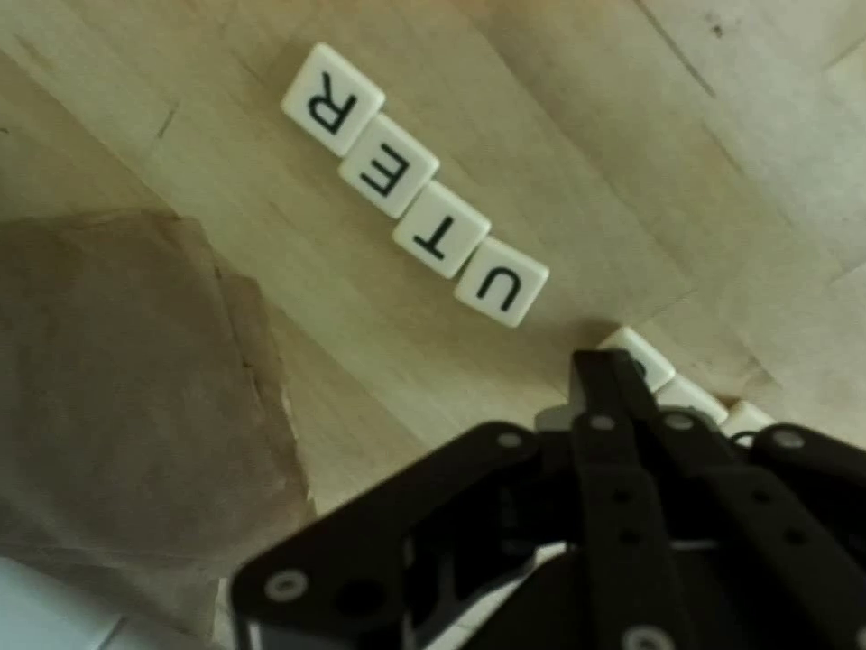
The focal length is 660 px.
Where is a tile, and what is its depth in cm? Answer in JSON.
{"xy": [335, 100], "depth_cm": 15.2}
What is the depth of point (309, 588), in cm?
8.5
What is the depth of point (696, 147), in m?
0.144
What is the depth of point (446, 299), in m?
0.176
